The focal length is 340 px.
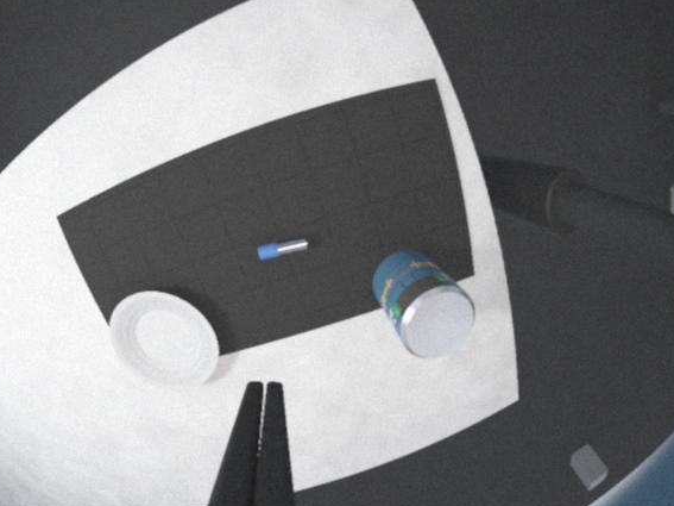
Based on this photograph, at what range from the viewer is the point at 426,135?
1.133 ft

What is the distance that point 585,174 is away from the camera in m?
1.153

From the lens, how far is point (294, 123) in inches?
12.70

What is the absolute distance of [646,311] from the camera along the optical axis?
1.505 metres

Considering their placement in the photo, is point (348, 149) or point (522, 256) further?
point (522, 256)

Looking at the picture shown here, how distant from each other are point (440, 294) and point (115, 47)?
1141 millimetres

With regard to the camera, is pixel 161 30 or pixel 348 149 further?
pixel 161 30

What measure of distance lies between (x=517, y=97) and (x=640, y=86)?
2.886 feet

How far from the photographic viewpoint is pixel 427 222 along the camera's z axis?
375 millimetres

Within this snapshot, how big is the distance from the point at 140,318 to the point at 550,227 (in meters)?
0.523

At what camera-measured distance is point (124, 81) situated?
280mm

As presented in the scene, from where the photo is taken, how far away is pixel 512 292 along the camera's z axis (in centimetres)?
125.7

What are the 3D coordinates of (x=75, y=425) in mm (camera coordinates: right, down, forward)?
(-431, 292, 403)

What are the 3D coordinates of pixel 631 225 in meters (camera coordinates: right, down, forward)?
(0.294, -0.029, 0.253)

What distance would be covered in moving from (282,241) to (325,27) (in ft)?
0.755

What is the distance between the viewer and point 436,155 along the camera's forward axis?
35.4 centimetres

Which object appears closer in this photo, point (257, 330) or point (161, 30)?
point (257, 330)
